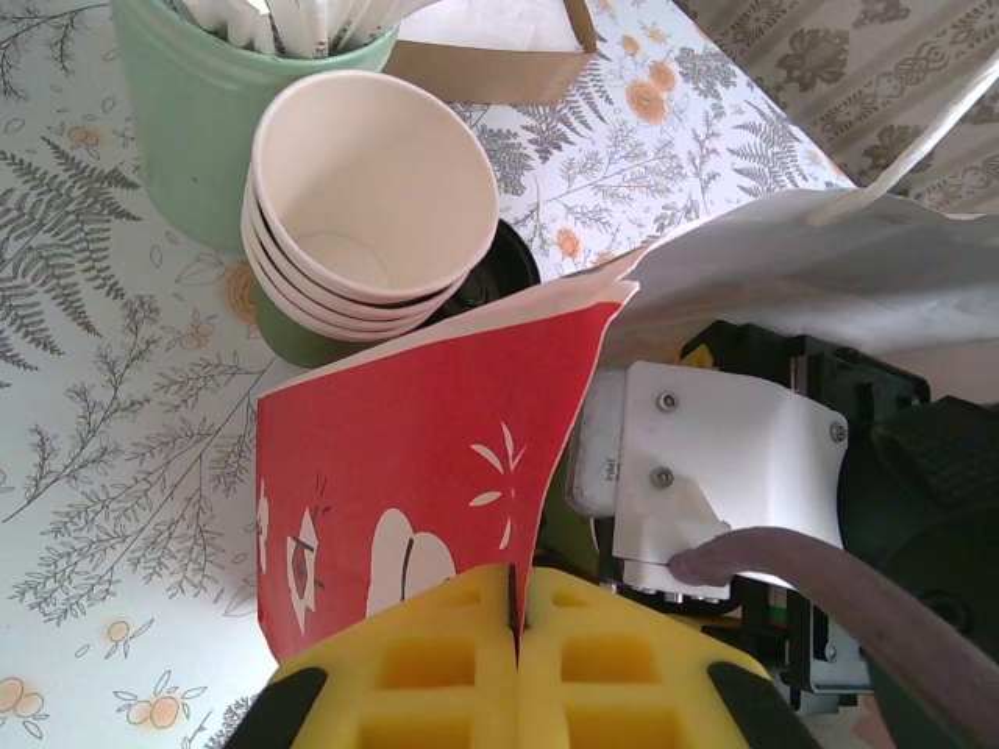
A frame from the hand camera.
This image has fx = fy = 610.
The paper bag and the cup at (376, 183) differ in depth, and the closer of them is the paper bag.
Measured in 3D, the distance from the paper bag at (408, 456) to the cup at (376, 183) is 181 millimeters.
The real width of the cup at (376, 183) is roughly 86 millimeters.
